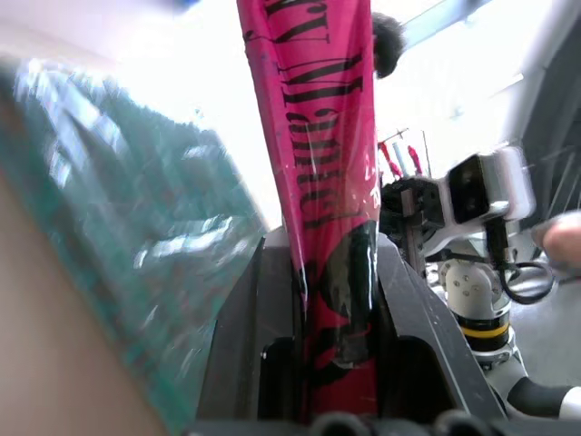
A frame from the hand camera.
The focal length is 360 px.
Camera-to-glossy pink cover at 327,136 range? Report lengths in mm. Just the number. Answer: 67
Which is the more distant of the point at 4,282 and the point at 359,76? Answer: point at 4,282
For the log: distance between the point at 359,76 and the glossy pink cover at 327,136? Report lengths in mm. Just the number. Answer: 13
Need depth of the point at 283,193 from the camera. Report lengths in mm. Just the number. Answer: 67
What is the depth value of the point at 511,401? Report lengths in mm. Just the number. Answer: 329
